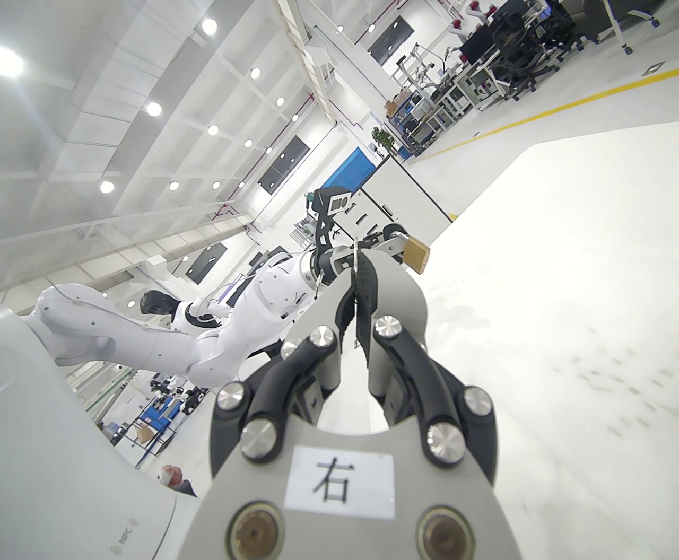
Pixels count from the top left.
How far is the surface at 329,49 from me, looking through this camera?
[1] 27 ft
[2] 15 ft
2
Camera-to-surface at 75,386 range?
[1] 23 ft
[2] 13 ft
2
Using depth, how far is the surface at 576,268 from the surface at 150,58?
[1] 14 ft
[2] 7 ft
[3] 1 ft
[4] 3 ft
1
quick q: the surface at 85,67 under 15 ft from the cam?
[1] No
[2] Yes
2
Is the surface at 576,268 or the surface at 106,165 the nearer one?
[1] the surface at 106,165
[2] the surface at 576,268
2
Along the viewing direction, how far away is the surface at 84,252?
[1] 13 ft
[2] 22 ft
1
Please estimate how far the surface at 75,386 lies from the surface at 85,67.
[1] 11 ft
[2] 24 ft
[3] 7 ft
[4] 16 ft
4
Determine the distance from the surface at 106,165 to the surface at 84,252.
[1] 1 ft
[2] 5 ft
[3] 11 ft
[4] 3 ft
2
